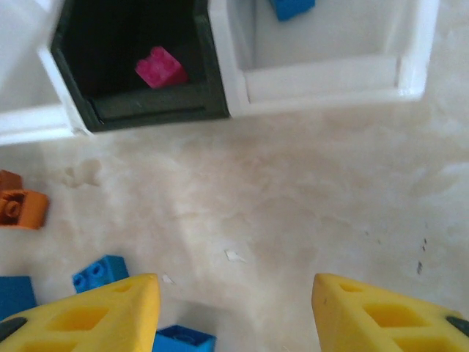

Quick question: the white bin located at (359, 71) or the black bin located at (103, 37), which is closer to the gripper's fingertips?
the white bin
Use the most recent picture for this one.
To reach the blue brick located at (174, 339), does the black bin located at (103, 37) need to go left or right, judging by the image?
right
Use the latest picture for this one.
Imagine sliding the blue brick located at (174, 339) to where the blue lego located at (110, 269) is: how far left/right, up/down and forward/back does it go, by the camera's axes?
left: 2.1 in / up: 1.1 in / forward: 1.5 in
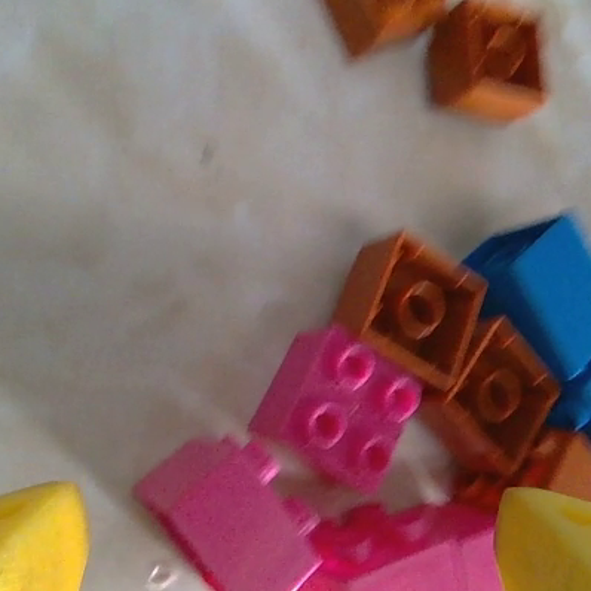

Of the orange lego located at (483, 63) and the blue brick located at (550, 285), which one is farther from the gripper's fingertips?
the orange lego
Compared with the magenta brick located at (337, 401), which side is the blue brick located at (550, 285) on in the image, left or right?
right
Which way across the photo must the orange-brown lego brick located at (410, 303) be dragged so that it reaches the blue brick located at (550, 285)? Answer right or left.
right
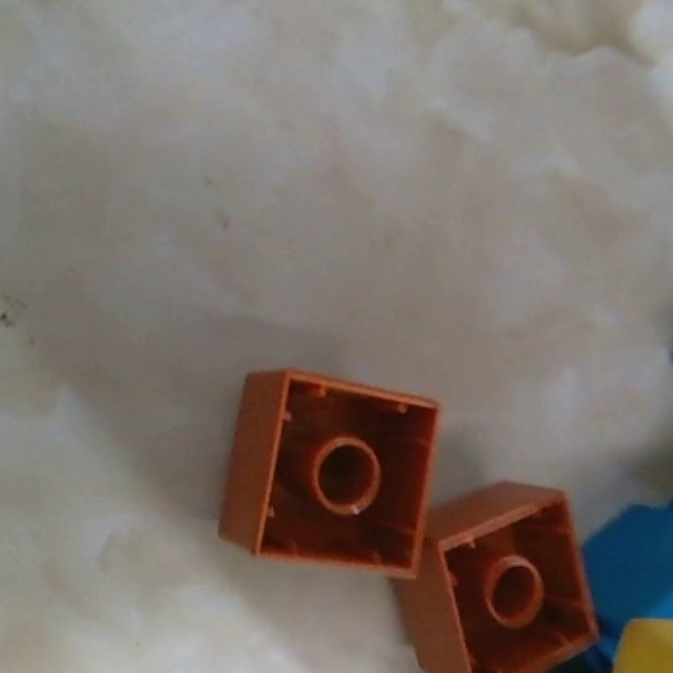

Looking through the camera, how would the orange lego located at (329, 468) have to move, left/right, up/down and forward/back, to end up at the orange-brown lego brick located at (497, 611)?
right: 1.3 in / down: 1.1 in / forward: 0.3 in
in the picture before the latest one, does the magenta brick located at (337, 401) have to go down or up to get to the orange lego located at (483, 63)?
up
